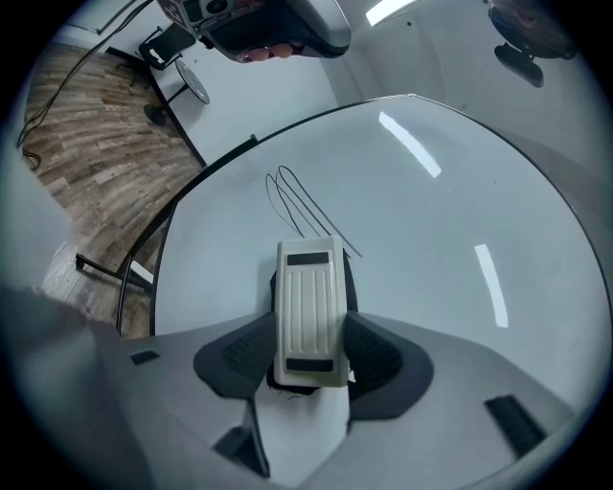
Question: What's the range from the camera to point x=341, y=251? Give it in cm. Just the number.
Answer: 10.8

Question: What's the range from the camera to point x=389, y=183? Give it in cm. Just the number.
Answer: 15.7

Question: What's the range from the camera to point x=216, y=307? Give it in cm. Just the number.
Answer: 15.1

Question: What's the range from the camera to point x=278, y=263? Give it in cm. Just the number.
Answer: 11.0

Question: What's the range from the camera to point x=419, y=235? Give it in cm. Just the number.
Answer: 12.1

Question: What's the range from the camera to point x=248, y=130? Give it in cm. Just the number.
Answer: 169.6

